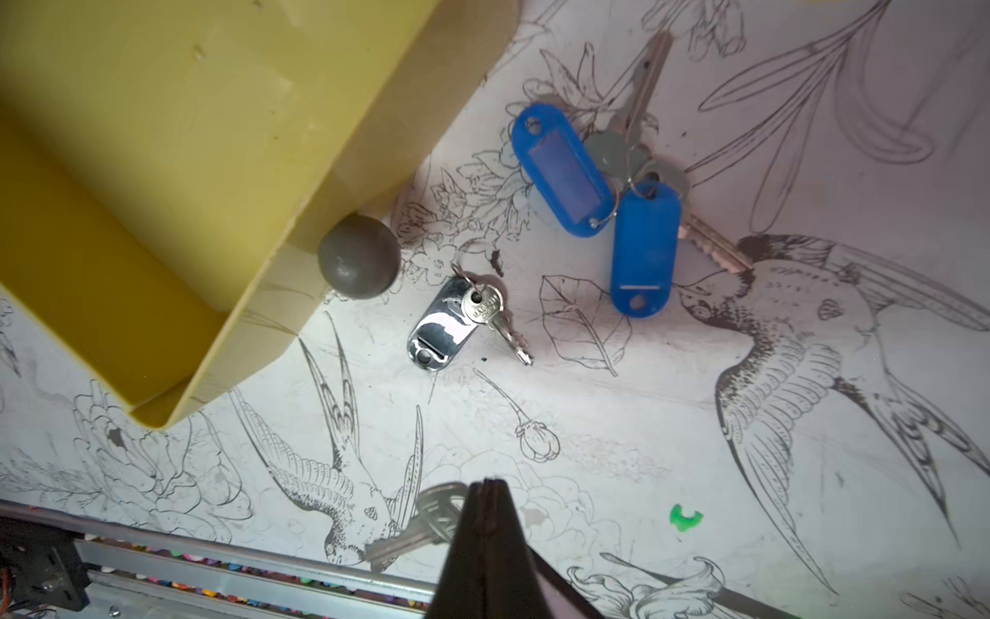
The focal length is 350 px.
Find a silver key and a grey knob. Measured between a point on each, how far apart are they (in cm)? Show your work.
Silver key: pixel (431, 527), depth ≈ 19.7 cm
Grey knob: pixel (359, 256), depth ≈ 11.8 cm
Gap in the image plane ≈ 13.3 cm
Depth gap = 19.7 - 11.8 = 7.9 cm
Distance = sqrt(gap in the image plane^2 + depth gap^2) = sqrt(13.3^2 + 7.9^2) = 15.5 cm
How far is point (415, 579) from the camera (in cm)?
21.0
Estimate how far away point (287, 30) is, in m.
0.139
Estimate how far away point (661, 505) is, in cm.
16.3
